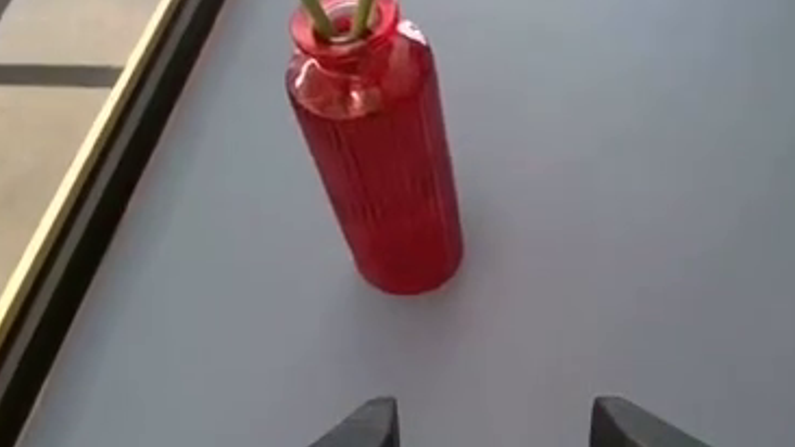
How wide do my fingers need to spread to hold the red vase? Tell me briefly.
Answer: Best guess: 4.8 centimetres.
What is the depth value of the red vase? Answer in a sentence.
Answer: Its depth is about 22.7 centimetres.
